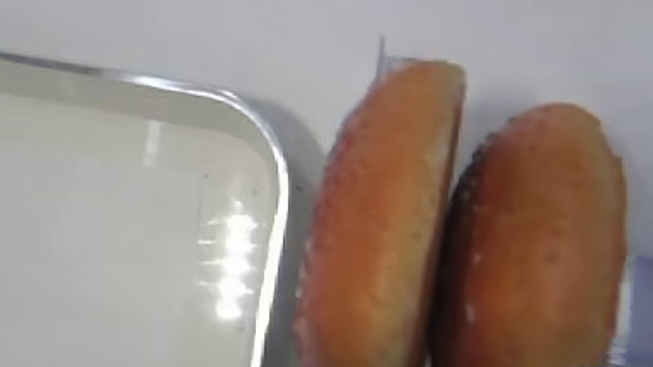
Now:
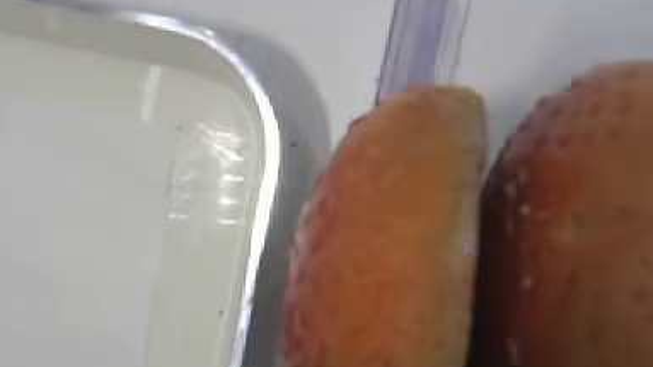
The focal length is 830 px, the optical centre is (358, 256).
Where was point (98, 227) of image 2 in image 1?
[138, 260]
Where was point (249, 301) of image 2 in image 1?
[266, 317]
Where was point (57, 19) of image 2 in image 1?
[110, 91]
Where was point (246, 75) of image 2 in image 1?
[262, 129]
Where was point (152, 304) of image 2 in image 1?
[183, 323]
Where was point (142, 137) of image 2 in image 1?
[176, 184]
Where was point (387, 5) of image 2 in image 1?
[373, 75]
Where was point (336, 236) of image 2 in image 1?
[340, 221]
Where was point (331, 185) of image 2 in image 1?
[335, 189]
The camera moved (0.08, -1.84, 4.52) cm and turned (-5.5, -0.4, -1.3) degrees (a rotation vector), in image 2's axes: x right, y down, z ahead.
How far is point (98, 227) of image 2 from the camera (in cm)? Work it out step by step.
Match in image 1: (138, 260)
Lens distortion: small
Corrected for the turn = (138, 260) rotated by (5.5, 0.4, 1.3) degrees = (144, 175)
Disparity in y = 175 - 227 = -52 px
Pixels from centre = 175 - 256 = -81 px
Depth = (focal length · move down - pixels from centre · move ahead) / disparity = (830 · (-1.84) - (-81) · 4.52) / (-52) = (-1527.2 - (-366.12)) / (-52) = -1161.08 / (-52) = 22.3 cm
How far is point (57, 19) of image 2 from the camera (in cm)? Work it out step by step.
Match in image 1: (110, 91)
Lens distortion: small
Corrected for the turn = (110, 91) rotated by (5.5, 0.4, 1.3) degrees = (115, 1)
Disparity in x = 115 - 57 = 58 px
Pixels from centre = 115 - 358 = -243 px
Depth = (focal length · move right - pixels from centre · move ahead) / disparity = (830 · 0.08 - (-243) · 4.52) / 58 = (66.4 - (-1098.36)) / 58 = 1164.76 / 58 = 20.1 cm
